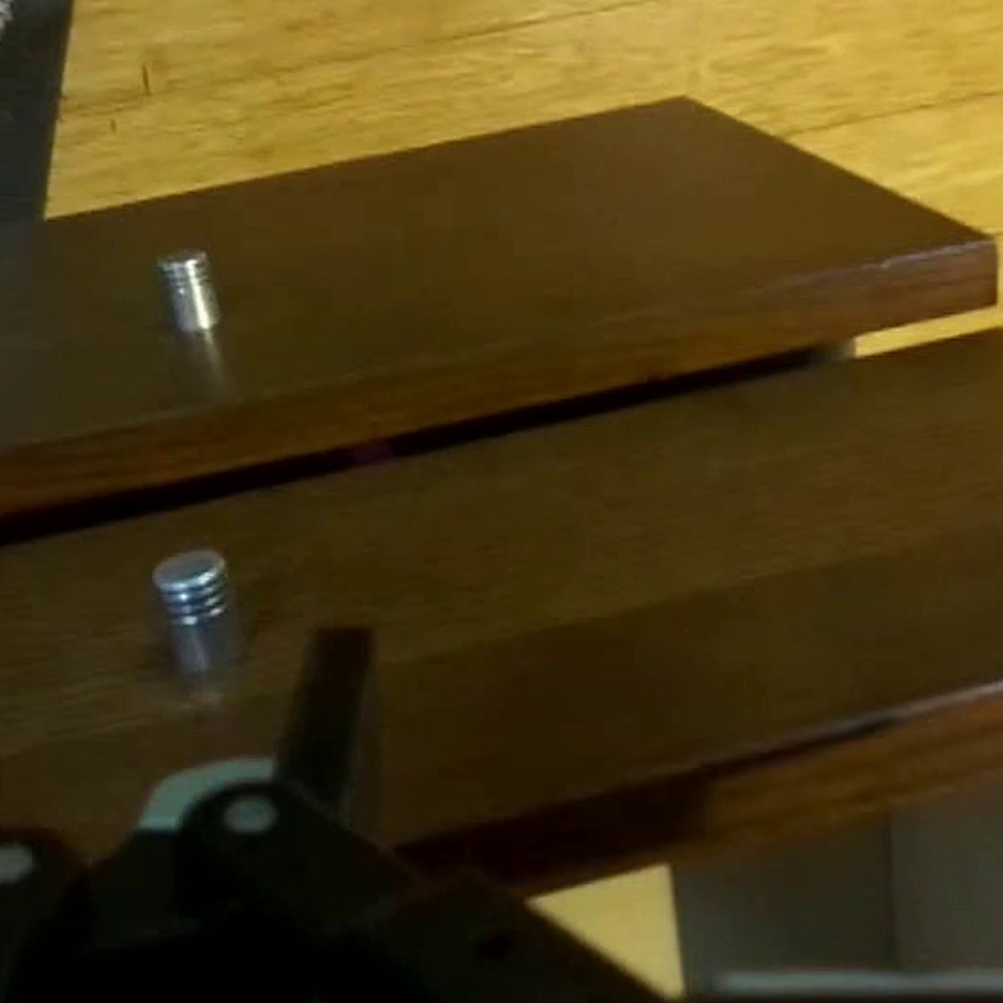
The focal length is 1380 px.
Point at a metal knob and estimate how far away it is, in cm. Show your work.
Location: (194, 584)
Opposite edges: (184, 554), (215, 668)
Size in pixels = sqrt((215 - 184)^2 + (668 - 554)^2) = 118 px
Actual size: about 2.0 cm
Distance from the camera = focal length * actual size / size in pixels = 1380 * 2.0 / 118 = 23.4 cm
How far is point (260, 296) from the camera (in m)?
0.349
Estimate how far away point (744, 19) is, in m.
1.257
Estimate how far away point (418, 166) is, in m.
0.453
